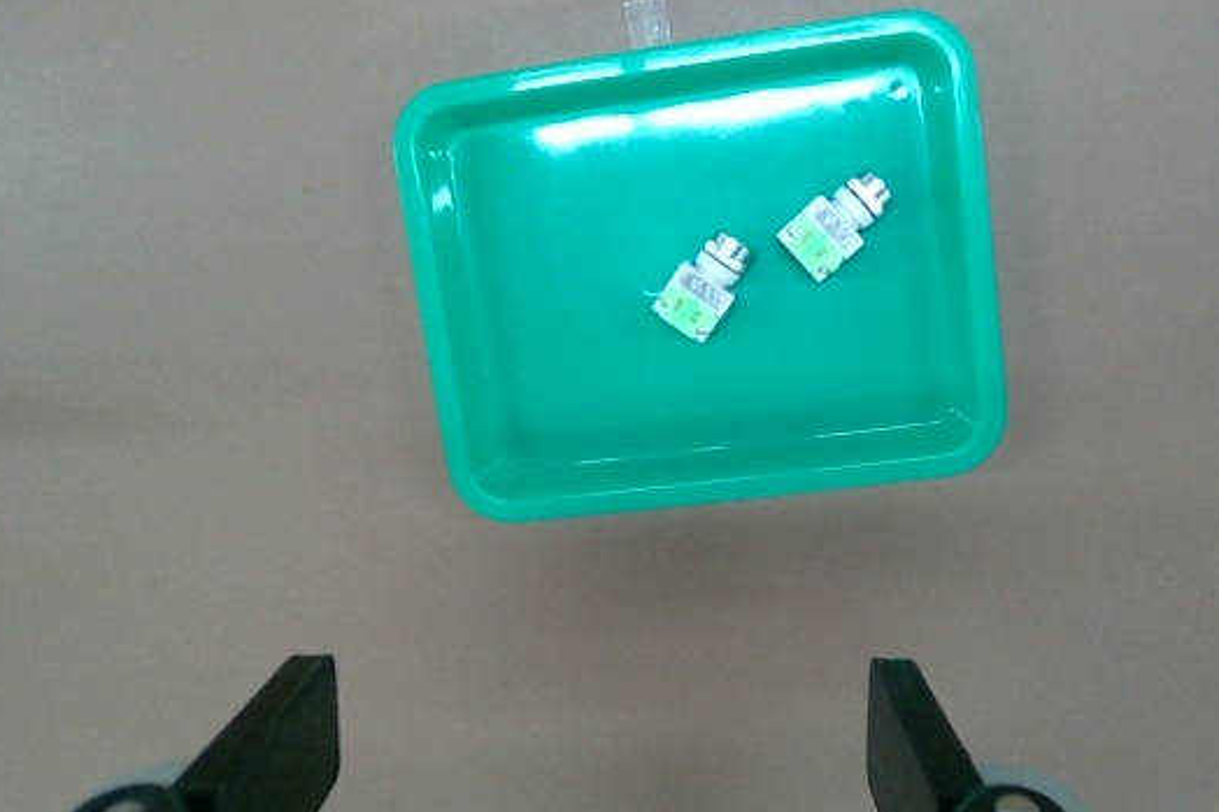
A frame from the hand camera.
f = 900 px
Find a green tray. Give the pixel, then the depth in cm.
(612, 189), 54.2 cm

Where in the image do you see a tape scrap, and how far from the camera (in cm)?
(650, 12), 52.3 cm

